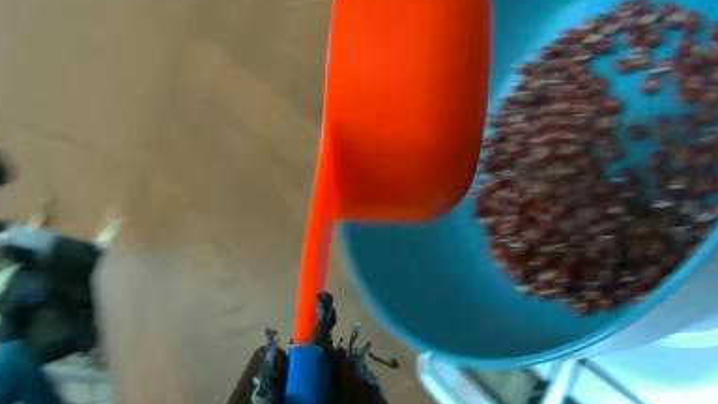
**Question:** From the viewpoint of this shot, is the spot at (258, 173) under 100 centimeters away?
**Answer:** Yes

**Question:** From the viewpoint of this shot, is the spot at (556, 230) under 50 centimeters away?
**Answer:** Yes

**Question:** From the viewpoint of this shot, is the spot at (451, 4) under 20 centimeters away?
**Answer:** Yes

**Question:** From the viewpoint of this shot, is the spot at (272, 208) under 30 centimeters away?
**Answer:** No

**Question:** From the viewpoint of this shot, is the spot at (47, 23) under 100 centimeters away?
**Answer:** Yes

